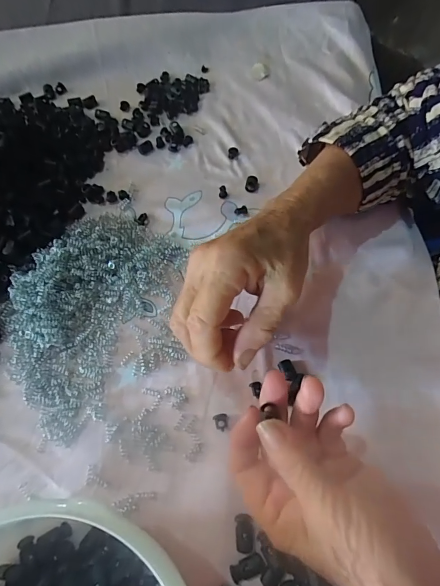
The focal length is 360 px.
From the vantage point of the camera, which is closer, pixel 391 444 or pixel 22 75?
pixel 391 444

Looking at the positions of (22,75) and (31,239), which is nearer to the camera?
(31,239)

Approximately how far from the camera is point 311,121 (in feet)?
1.224

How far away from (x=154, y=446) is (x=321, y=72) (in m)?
0.426

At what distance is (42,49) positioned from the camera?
39.5 centimetres

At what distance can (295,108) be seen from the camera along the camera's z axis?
1.281 ft

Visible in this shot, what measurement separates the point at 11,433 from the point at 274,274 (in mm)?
227

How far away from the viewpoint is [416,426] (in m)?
0.254

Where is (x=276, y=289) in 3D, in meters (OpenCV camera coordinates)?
(0.034, -0.002, 0.217)

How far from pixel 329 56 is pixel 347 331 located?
0.333 metres

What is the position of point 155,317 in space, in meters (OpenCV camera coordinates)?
(-0.054, 0.020, 0.300)

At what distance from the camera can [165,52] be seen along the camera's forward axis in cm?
40.9

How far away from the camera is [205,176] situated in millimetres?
355

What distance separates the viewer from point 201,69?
0.414 meters

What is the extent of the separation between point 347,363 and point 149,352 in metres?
0.155

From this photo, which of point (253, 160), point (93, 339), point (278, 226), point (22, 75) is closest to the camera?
point (278, 226)

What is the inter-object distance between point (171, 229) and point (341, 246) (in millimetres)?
154

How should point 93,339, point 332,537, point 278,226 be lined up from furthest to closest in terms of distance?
point 93,339, point 278,226, point 332,537

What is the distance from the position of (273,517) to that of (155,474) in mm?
88

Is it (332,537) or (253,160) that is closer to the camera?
(332,537)

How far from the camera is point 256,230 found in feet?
0.724

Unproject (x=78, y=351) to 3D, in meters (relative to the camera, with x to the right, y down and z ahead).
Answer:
(-0.114, 0.047, 0.288)

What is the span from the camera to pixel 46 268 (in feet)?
0.980
